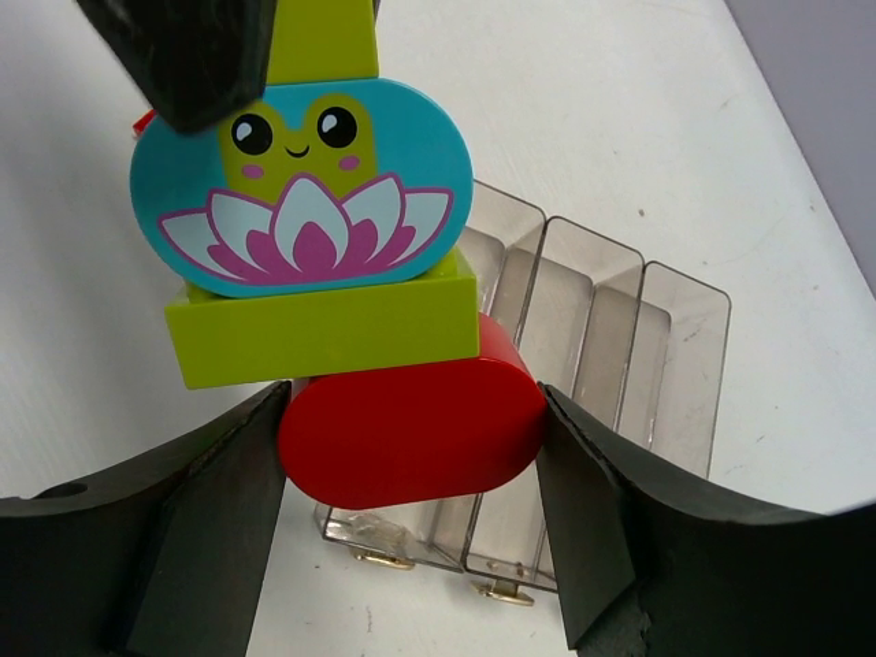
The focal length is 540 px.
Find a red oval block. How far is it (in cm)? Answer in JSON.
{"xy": [393, 437], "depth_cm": 12.5}
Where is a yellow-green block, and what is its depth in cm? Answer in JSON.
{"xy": [420, 320], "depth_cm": 11.1}
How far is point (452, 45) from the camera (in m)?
0.42
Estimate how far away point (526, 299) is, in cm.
33.7
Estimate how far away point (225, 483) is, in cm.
10.1
